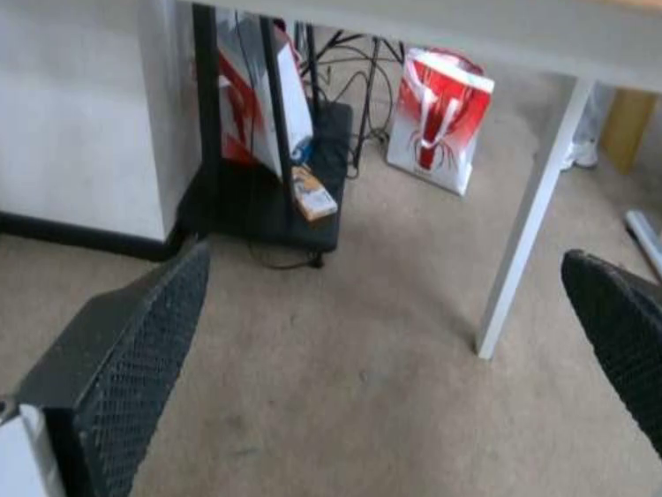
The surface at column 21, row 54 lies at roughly 86.6 cm from the camera.
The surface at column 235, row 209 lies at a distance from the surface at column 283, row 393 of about 41.6 cm.
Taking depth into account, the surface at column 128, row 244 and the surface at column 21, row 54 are 36.6 cm apart.
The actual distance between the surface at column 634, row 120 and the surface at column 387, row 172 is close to 105.2 cm.
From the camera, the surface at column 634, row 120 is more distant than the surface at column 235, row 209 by 52.8 cm.
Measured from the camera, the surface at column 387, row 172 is 148.3 cm away.
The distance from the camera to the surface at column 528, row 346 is 104.5 cm.
